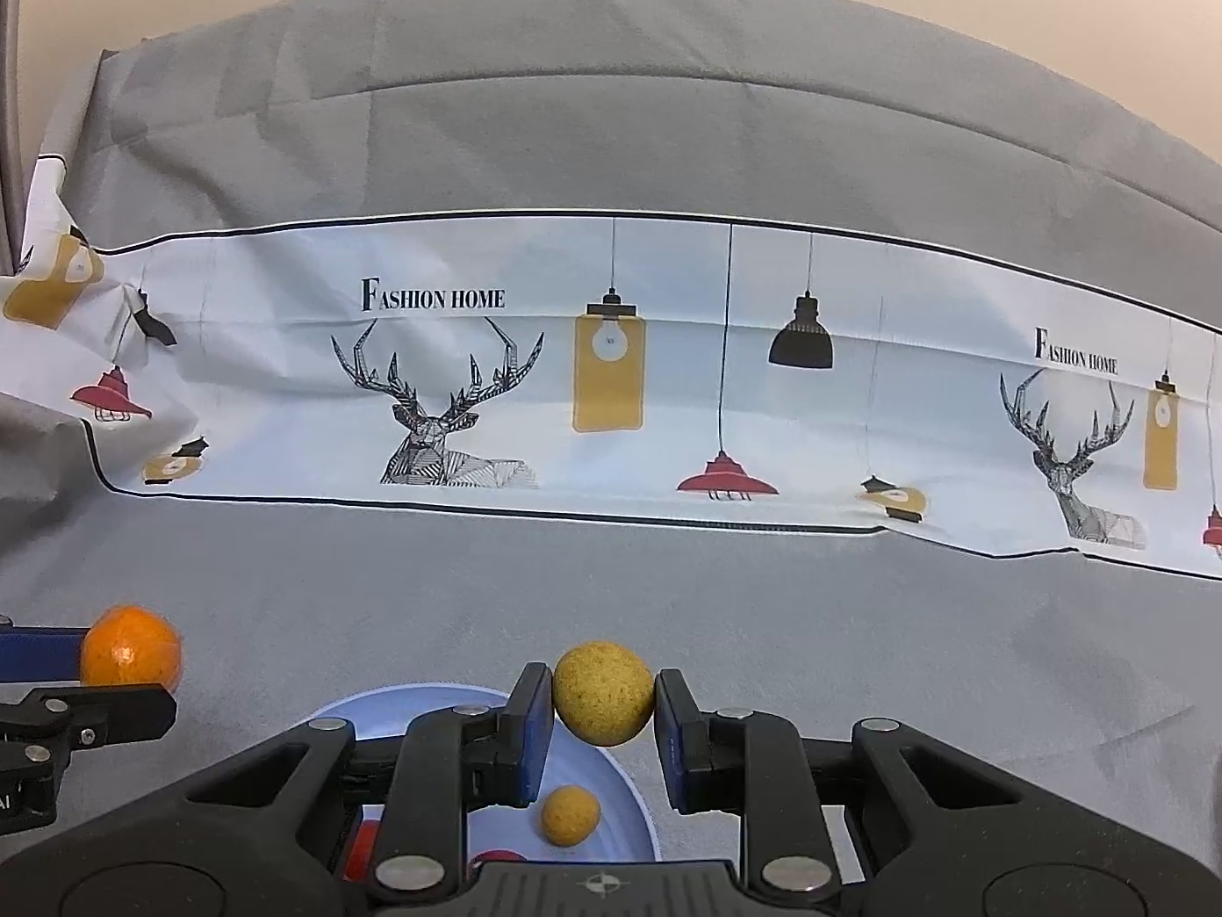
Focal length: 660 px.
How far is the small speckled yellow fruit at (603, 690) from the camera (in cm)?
14.5
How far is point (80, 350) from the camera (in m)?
0.411
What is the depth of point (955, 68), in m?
0.435
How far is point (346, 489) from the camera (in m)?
0.495
